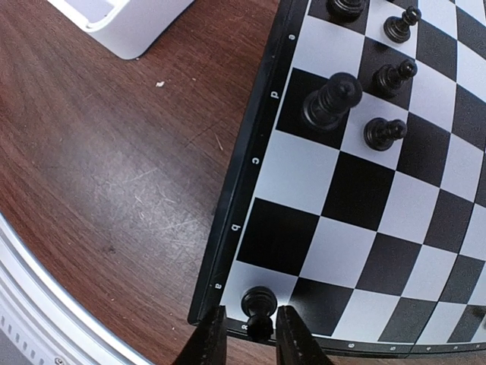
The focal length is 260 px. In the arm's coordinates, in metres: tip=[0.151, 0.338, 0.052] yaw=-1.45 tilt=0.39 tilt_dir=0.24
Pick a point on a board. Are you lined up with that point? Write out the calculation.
Board: pixel (363, 237)
Going straight down, the gripper lands at: (251, 317)
Error right in the image ≈ 0.054 m
Error up in the image ≈ 0.025 m
Image right, in the arm's axes = (cos(yaw), sin(yaw)) = (cos(-1.45), sin(-1.45)) = (0.121, -0.993)
Image up, in the arm's axes = (-sin(yaw), cos(yaw)) = (0.993, 0.121)
Move = error right × image right + error up × image up = 0.054 × (0.121, -0.993) + 0.025 × (0.993, 0.121) = (0.031, -0.051) m
New position = tip + move = (0.151, 0.338) + (0.031, -0.051) = (0.182, 0.287) m
Length of the move = √(0.031² + (-0.051)²) = 0.060 m
Lined up (within 0.02 m)? 0.060 ≥ 0.02, so no
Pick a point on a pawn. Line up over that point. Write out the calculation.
Pawn: pixel (382, 132)
Going straight down, the gripper lands at: (251, 317)
Error right in the image ≈ 0.058 m
Error up in the image ≈ 0.074 m
Image right, in the arm's axes = (cos(yaw), sin(yaw)) = (cos(-1.45), sin(-1.45)) = (0.121, -0.993)
Image up, in the arm's axes = (-sin(yaw), cos(yaw)) = (0.993, 0.121)
Move = error right × image right + error up × image up = 0.058 × (0.121, -0.993) + 0.074 × (0.993, 0.121) = (0.080, -0.049) m
New position = tip + move = (0.151, 0.338) + (0.080, -0.049) = (0.231, 0.289) m
Length of the move = √(0.080² + (-0.049)²) = 0.094 m
Lined up already (within 0.02 m)? 0.094 ≥ 0.02, so no
